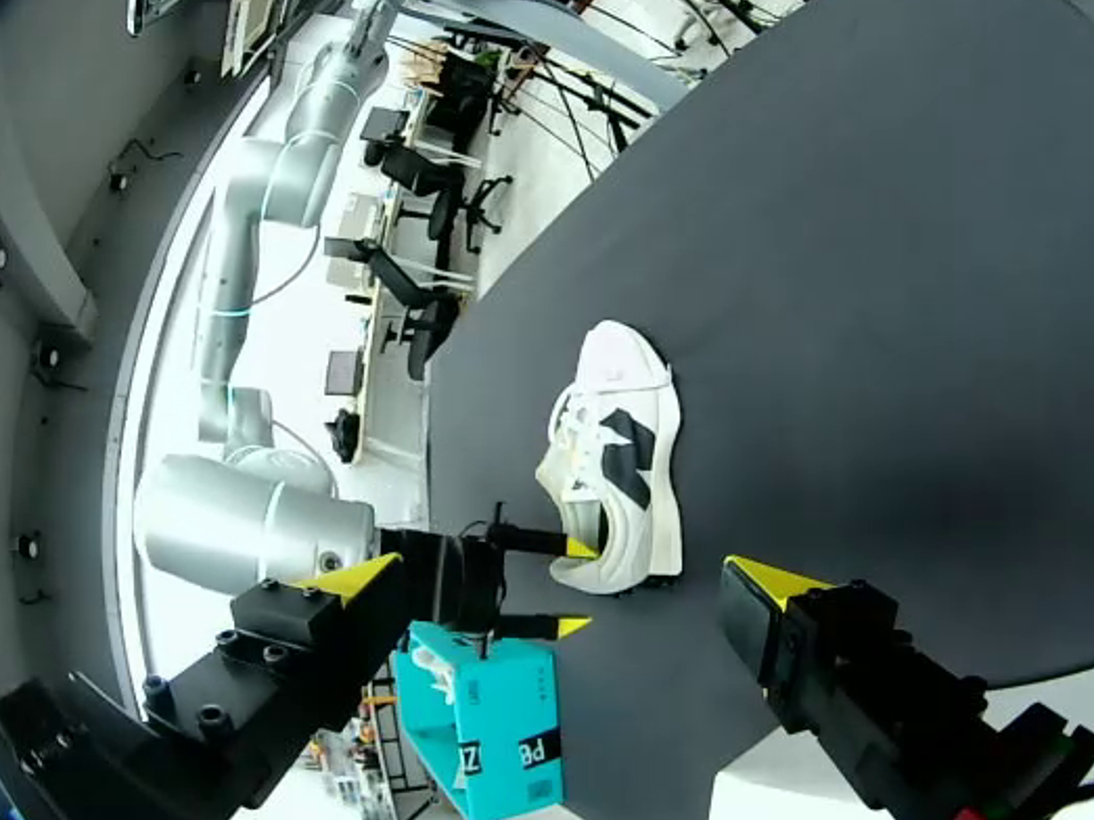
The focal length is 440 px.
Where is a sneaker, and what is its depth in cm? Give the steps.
Pixel: (603, 471)
Edge pixels: (544, 459), (670, 457)
Apparent size = √((670 − 544)² + (459 − 457)²) = 126 px
Physical size ≈ 12.5 cm
Distance from the camera = focal length × physical size ÷ apparent size = 440 × 12.5 ÷ 126 = 43.7 cm
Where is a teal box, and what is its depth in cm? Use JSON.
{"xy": [488, 743], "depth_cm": 46.3}
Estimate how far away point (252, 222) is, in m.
0.478
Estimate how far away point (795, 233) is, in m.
0.341
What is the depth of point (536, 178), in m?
2.650
